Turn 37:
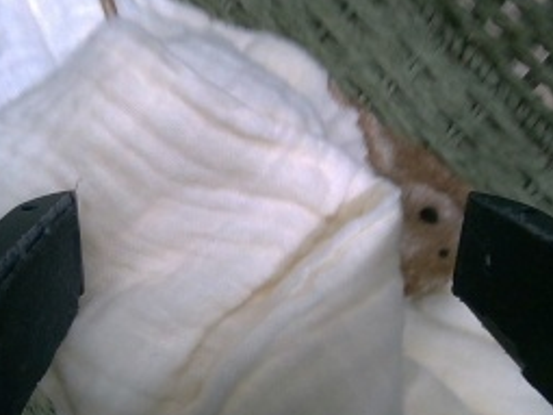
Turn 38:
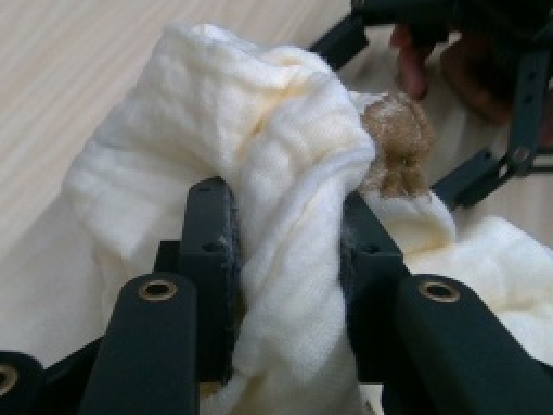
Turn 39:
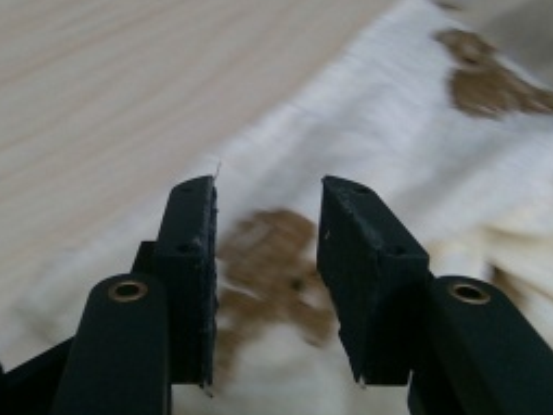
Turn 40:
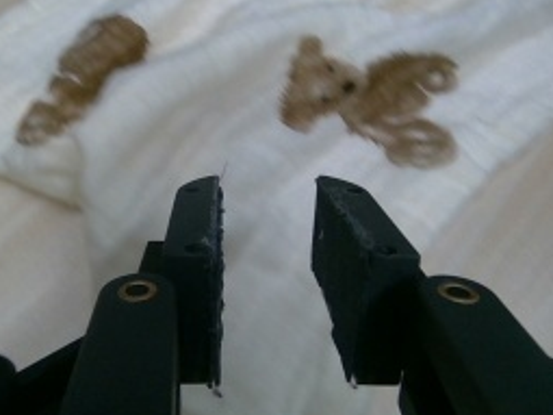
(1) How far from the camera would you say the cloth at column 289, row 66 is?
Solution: 19.9 cm.
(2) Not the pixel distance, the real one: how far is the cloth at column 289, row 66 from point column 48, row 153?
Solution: 10.4 cm.
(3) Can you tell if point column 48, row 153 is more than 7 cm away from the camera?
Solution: Yes.
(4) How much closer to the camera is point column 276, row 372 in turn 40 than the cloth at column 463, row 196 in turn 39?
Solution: 6.1 cm.
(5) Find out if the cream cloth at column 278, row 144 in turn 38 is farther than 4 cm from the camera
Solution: Yes.
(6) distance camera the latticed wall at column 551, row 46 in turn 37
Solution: 12.2 cm.
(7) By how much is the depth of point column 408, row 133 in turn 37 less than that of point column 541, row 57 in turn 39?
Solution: 12.7 cm.
